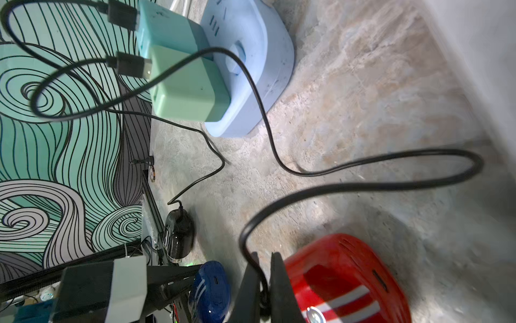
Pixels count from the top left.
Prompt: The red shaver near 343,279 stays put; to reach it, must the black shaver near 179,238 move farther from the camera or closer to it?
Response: closer

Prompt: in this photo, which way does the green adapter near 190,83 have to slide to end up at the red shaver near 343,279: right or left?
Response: right

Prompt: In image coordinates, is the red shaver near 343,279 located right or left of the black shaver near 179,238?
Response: right

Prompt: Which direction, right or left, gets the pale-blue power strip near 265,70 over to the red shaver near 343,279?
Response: right

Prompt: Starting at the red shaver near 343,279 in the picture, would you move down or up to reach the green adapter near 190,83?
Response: up

